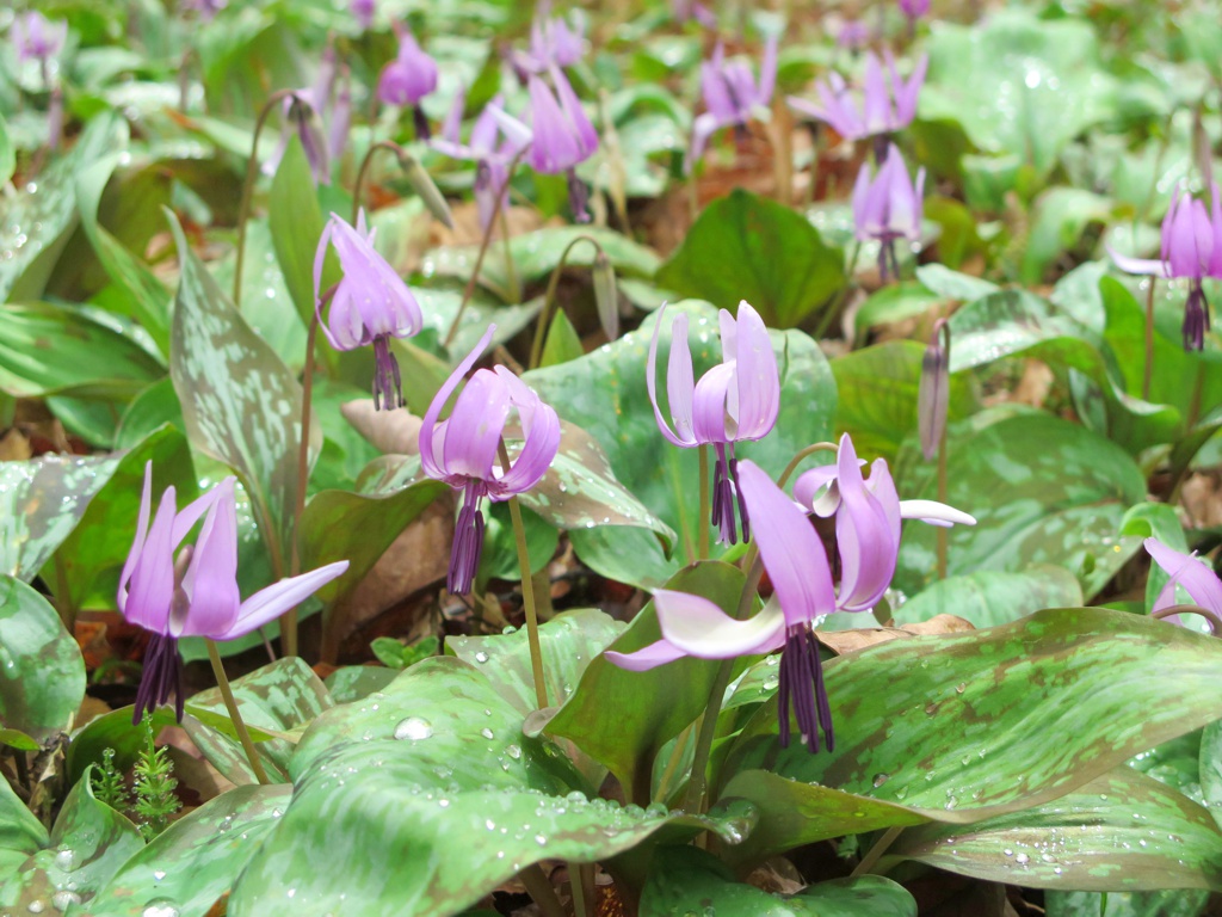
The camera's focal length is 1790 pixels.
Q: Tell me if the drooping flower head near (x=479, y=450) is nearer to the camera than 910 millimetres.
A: Yes.
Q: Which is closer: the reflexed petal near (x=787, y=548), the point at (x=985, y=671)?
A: reflexed petal near (x=787, y=548)
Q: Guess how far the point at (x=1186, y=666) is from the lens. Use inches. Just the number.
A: 15.8
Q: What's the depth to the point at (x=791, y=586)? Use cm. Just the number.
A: 37.0
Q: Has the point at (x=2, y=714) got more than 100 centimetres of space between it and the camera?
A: No.
